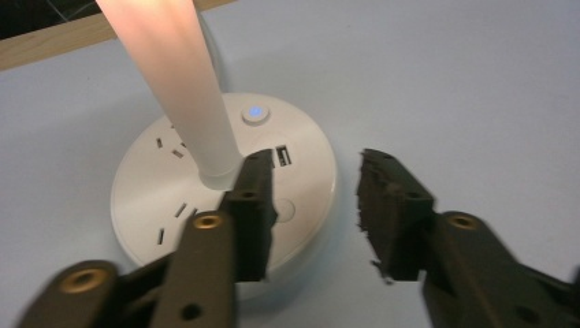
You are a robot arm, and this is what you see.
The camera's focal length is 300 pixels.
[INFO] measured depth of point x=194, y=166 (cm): 15.4
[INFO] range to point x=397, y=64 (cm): 23.5
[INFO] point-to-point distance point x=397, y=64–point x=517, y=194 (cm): 12.5
